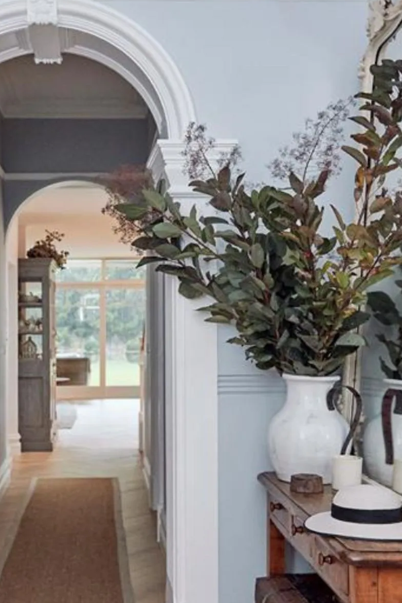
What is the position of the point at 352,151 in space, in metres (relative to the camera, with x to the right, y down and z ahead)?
(0.43, -0.43, 2.46)

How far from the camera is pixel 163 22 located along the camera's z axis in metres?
3.00

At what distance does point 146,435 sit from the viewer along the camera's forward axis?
7.16 m

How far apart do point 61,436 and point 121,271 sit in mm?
6341

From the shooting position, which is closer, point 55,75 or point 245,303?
point 245,303

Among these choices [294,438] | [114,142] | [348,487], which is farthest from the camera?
[114,142]

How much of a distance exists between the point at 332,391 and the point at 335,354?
0.40ft

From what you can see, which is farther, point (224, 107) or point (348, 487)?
point (224, 107)

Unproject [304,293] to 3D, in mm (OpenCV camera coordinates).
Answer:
(309, -22, 2543)

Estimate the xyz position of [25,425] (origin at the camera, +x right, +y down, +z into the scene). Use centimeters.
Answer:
(-181, 128, 874)

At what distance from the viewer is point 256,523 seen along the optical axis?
2.94 m

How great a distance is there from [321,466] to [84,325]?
44.7 feet

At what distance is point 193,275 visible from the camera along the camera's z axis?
2719mm

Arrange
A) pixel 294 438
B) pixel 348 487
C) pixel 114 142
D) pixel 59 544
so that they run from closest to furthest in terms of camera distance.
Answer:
pixel 348 487, pixel 294 438, pixel 59 544, pixel 114 142

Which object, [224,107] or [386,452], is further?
[224,107]

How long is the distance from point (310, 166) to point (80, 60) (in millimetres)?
2932

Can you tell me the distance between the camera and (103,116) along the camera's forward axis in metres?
6.68

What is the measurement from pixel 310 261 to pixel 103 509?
12.7 ft

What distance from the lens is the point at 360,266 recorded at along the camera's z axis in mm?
2427

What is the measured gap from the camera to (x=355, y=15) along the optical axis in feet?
9.93

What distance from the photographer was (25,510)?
5.88m

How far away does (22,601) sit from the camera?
393cm

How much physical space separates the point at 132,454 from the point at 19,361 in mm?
1502
